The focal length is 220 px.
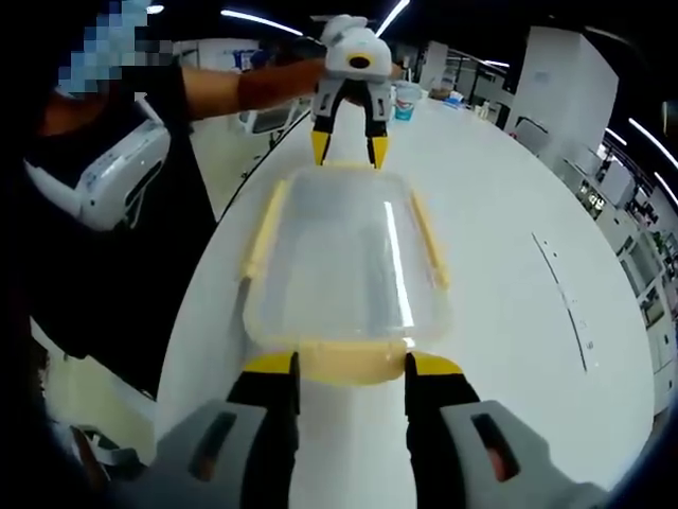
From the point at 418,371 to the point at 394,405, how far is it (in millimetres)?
111

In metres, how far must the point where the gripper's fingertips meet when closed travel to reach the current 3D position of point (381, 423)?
0.092

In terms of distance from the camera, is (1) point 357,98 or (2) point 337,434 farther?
(1) point 357,98

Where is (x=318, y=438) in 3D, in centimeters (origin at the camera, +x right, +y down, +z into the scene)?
(-2.7, 15.1, 14.1)

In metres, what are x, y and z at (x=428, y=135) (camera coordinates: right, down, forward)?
(0.254, -0.400, 0.620)

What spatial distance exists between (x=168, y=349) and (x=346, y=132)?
63.0cm

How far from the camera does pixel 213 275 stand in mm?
237

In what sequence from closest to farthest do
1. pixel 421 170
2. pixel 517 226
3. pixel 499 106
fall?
pixel 517 226
pixel 421 170
pixel 499 106

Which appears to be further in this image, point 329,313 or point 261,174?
point 261,174

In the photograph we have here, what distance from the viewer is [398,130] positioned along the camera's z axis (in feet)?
2.004

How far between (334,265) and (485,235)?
0.251 metres

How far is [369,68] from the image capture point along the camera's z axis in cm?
18.9

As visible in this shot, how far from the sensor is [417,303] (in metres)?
0.230

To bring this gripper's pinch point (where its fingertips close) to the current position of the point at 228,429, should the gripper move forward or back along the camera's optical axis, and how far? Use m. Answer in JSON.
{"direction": "back", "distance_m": 0.082}

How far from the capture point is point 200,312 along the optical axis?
0.204 metres

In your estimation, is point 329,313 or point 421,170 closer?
point 329,313

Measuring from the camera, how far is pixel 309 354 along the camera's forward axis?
115 mm

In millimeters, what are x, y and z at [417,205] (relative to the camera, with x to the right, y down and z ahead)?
(72, -56, 227)

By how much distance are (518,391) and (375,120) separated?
1.175ft

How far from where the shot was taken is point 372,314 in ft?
0.725

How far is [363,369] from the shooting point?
11.3cm

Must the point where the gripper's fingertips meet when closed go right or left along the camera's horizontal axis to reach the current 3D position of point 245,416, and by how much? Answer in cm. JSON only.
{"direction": "left", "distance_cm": 4.4}

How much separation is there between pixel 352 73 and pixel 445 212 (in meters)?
0.257

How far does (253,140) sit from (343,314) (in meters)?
2.875

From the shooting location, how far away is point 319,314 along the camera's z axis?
0.708 ft

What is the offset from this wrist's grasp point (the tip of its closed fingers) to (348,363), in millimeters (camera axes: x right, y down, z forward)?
(-13, 3, -13)

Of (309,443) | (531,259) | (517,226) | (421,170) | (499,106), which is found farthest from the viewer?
(499,106)
